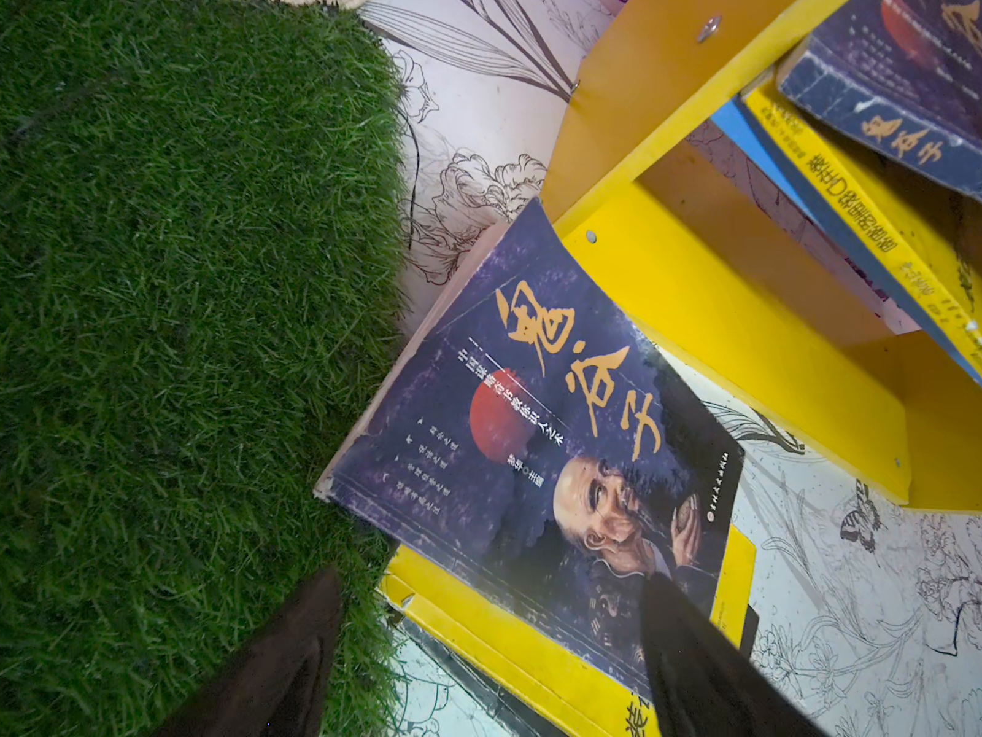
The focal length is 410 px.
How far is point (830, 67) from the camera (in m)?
0.137
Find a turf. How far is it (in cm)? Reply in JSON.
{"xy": [161, 149], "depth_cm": 17.4}
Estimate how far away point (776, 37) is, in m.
0.142
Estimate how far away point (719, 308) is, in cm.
35.1
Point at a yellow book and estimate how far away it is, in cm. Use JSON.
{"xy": [943, 244], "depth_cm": 19.6}
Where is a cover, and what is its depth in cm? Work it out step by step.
Location: (541, 459)
Endpoints: (483, 593), (652, 344)
Size in the image = sqrt((652 - 483)^2 + (593 - 344)^2) = 301 px
Real size: about 14.8 cm
Depth = focal length * real size / size in the image = 410 * 14.8 / 301 = 20.2 cm
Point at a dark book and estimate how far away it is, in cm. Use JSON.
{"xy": [935, 80], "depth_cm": 15.1}
